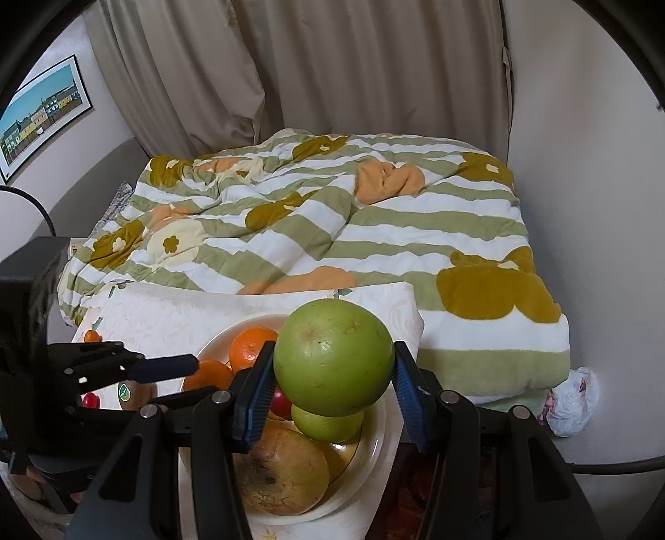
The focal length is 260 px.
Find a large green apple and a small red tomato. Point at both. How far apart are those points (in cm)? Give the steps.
Large green apple: pixel (333, 351), depth ~ 8.7 cm
Small red tomato: pixel (280, 406), depth ~ 19.6 cm
Offset in the image plane ~ 9.2 cm
Depth offset = 19.6 - 8.7 = 10.9 cm
Distance = sqrt(offset in the image plane**2 + depth offset**2) = sqrt(9.2**2 + 10.9**2) = 14.3 cm
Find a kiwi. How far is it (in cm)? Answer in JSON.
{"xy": [135, 394], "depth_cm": 21.3}
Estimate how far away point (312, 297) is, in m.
0.30
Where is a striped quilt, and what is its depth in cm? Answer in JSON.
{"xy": [299, 210], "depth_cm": 61.9}
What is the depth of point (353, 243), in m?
0.61
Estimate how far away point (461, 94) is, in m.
0.81
